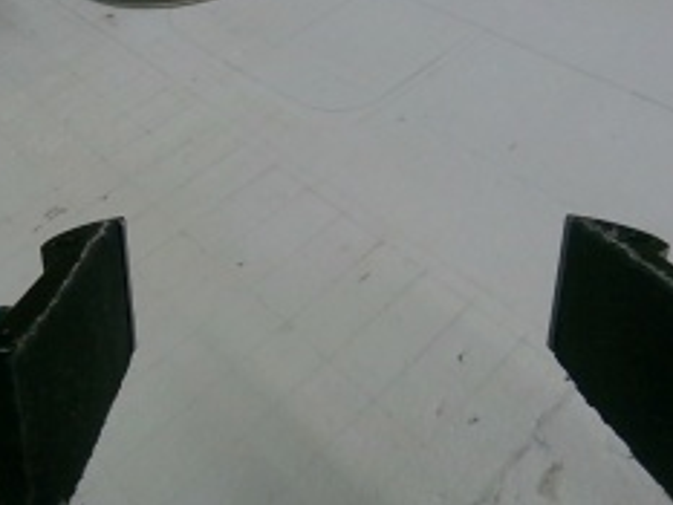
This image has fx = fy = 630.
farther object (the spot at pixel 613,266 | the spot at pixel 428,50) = spot at pixel 428,50
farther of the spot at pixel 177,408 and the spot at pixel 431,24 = spot at pixel 431,24
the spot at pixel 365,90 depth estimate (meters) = 0.284
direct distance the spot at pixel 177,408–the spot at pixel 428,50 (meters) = 0.204
